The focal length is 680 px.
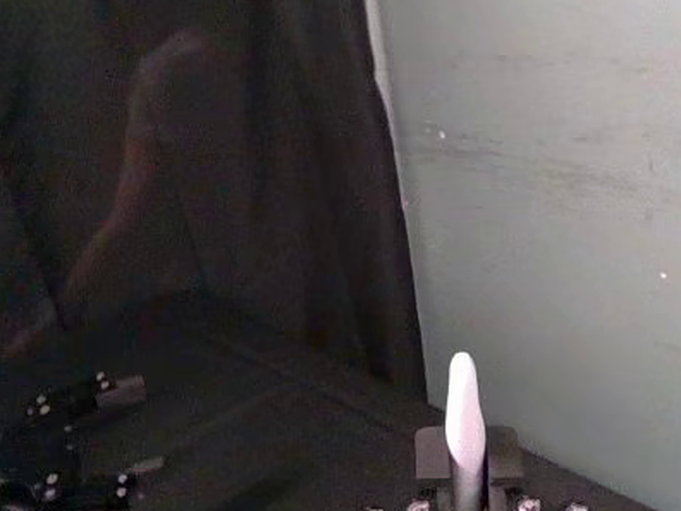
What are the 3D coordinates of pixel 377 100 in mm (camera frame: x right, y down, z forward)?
(54, -222, 959)

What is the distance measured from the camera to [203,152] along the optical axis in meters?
0.95

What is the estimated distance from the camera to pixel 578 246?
2.686 ft

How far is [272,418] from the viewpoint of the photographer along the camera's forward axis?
69.1 centimetres

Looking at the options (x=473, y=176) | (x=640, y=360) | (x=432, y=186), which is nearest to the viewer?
(x=640, y=360)

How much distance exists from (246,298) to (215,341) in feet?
0.59

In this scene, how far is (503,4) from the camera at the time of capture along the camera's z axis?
2.538ft

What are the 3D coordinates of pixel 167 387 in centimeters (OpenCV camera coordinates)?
(-18.7, 14.3, 78.5)

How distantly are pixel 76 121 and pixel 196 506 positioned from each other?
514 millimetres

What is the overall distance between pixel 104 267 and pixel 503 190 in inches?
21.57

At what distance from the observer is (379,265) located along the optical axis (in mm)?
1035

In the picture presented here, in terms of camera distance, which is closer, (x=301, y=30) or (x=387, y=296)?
(x=301, y=30)

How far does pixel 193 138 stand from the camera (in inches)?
37.13

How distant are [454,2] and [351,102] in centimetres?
20.9

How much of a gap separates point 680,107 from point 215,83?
23.23 inches

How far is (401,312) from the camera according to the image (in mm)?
1057

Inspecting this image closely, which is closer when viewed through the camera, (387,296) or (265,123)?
(265,123)

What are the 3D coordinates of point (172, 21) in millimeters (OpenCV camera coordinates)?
(-216, -303, 880)

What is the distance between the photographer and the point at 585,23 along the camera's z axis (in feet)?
2.31

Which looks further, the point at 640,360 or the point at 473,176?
the point at 473,176

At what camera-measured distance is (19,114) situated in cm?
84.1

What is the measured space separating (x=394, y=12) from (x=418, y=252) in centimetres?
36.2

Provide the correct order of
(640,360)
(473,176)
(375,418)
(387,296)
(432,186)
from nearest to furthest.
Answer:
(375,418) < (640,360) < (473,176) < (432,186) < (387,296)
